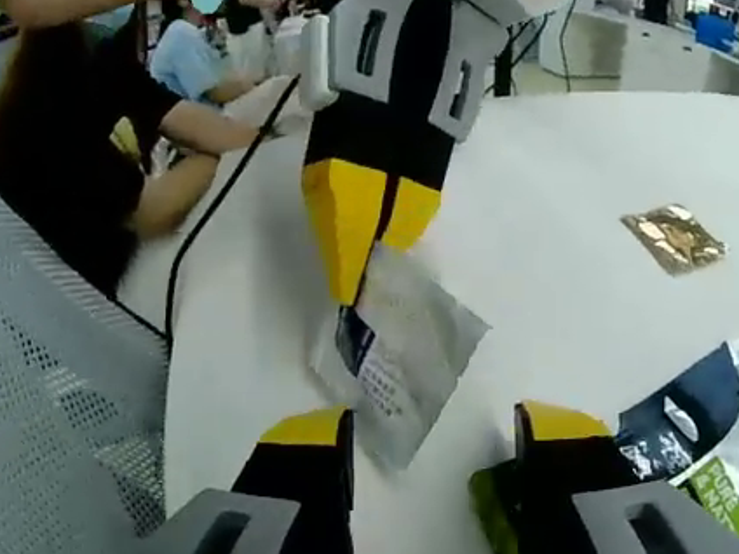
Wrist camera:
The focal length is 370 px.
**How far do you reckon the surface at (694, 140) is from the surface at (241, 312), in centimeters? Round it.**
Best guess: 49cm.

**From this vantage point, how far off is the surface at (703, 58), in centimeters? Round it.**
The camera is 121cm from the surface at (703, 58).

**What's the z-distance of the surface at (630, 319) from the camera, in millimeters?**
151mm from the camera.

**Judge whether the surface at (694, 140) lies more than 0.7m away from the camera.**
No.

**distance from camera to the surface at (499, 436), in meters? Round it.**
It's roughly 0.13m from the lens.

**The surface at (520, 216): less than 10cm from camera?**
No.

